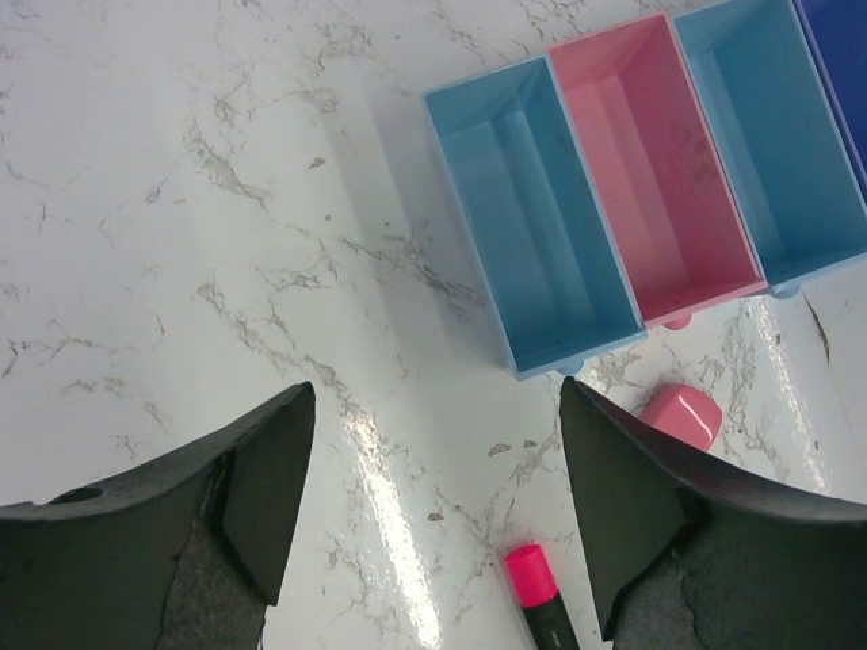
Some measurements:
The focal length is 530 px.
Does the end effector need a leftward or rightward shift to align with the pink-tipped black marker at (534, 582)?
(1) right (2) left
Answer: (1) right
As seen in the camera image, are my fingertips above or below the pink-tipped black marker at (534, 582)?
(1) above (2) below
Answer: (1) above
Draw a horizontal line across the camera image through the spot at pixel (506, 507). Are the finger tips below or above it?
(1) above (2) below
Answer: (1) above
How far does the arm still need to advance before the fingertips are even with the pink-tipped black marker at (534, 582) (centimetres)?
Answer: 0.9 cm
